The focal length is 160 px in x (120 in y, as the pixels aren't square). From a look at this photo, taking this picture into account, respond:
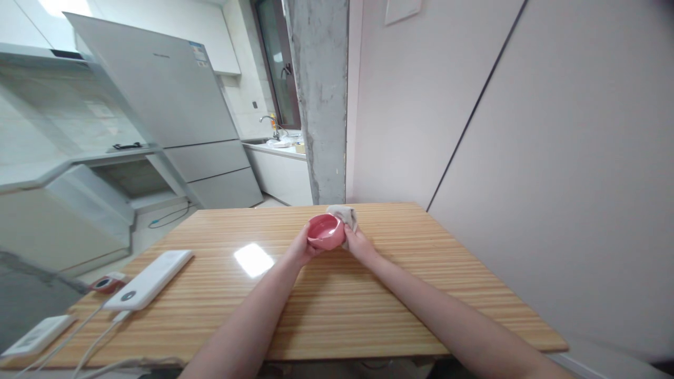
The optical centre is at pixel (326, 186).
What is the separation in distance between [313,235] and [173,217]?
218.6 cm

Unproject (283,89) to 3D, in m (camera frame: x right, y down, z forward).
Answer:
(-0.469, -1.407, 1.772)

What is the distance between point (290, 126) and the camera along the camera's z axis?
2.04 meters

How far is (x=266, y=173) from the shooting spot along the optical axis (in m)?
1.66

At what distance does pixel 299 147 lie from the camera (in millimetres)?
1112

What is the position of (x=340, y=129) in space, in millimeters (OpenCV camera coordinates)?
(57, -299, 639)

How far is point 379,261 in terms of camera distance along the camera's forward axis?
32.1 centimetres

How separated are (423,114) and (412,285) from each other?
68.7 centimetres

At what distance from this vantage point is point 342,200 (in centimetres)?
88.1

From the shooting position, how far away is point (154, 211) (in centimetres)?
196.6

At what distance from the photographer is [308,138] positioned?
79.4cm

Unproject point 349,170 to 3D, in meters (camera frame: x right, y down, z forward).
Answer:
(0.114, -0.108, 0.792)

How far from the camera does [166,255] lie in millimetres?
410

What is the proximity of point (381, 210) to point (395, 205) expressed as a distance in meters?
0.08

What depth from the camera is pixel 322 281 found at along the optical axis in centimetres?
35.2

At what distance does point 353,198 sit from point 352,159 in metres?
0.29

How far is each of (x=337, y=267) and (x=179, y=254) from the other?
16.05 inches

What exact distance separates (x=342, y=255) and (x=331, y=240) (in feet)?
0.33
